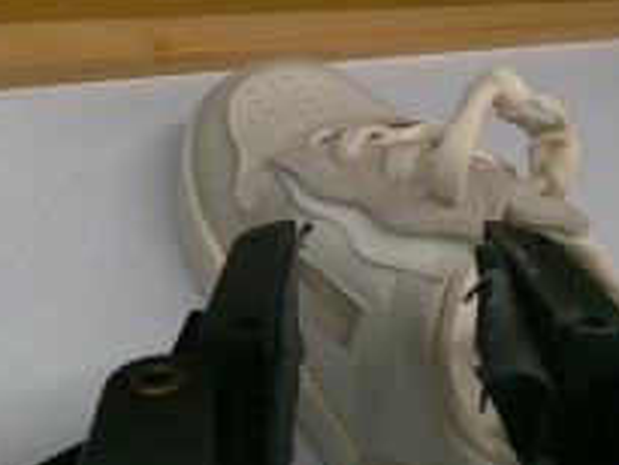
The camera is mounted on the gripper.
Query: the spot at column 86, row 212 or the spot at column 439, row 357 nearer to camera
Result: spot at column 439, row 357
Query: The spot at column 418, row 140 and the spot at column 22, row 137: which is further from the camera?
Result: spot at column 22, row 137
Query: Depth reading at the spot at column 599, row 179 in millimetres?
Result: 260
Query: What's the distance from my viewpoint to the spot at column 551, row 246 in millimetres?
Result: 96
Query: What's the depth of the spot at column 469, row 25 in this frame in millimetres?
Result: 290
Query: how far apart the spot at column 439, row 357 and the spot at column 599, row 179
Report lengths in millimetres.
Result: 188
